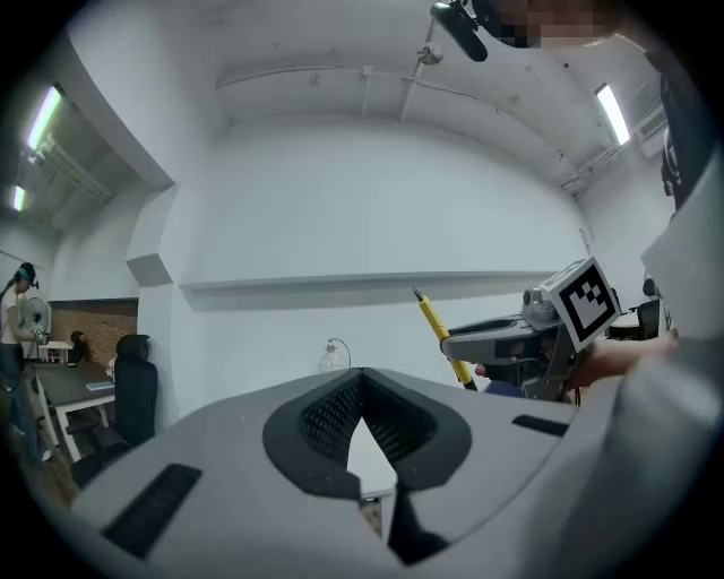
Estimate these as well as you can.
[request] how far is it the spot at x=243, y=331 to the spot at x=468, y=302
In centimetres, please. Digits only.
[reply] 146.4
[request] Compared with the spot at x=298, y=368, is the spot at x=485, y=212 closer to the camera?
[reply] no
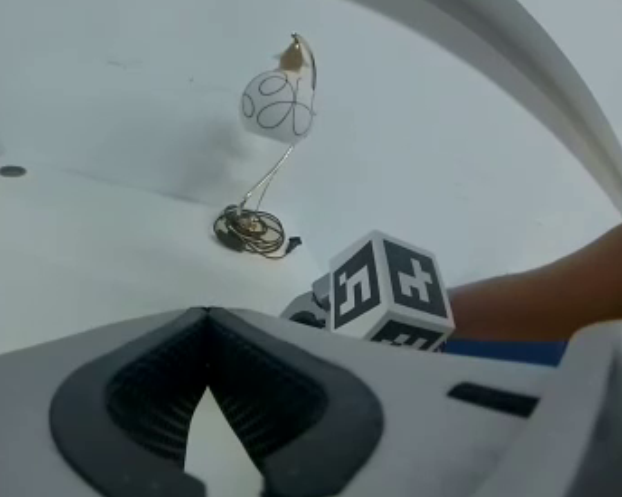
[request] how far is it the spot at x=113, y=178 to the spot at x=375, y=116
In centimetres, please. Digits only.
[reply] 68.8
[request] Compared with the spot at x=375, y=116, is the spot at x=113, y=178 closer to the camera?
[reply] yes
